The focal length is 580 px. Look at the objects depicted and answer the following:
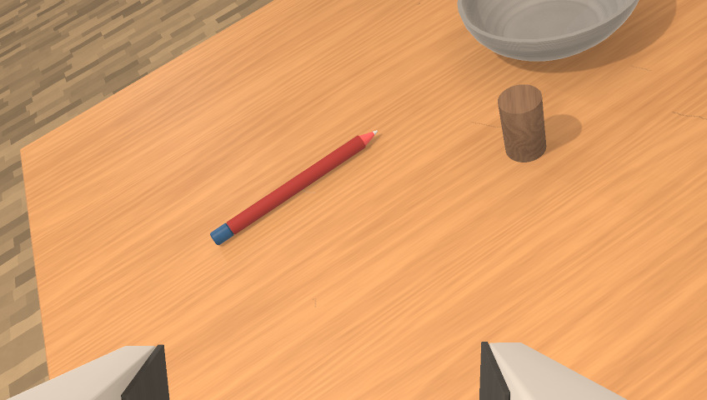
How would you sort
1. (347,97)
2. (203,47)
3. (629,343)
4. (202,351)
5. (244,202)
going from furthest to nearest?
(203,47) > (347,97) > (244,202) > (202,351) > (629,343)

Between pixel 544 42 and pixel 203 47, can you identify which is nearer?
pixel 544 42

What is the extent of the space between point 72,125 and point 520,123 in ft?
1.406

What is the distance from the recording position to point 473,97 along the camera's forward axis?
40.6 cm

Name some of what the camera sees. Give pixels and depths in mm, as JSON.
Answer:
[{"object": "pen", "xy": [291, 187], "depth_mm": 393}, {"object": "bowl", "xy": [543, 25], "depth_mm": 426}, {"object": "cylinder", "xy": [523, 122], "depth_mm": 331}]

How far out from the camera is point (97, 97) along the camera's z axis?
231.3cm

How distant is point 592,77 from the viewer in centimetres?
38.3

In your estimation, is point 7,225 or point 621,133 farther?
point 7,225

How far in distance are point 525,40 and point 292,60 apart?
0.217 meters

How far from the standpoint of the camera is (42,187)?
1.649 feet

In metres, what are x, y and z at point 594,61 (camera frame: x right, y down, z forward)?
(0.164, -0.095, 0.393)

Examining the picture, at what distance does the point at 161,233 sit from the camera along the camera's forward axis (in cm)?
41.7

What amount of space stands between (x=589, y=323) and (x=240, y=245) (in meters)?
0.220

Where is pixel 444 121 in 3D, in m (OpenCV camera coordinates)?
(0.063, -0.055, 0.400)

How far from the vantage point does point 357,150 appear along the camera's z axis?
401mm

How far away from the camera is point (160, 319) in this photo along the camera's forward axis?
0.367m

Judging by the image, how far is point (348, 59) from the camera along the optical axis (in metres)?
0.482

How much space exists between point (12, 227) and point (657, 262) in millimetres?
2097
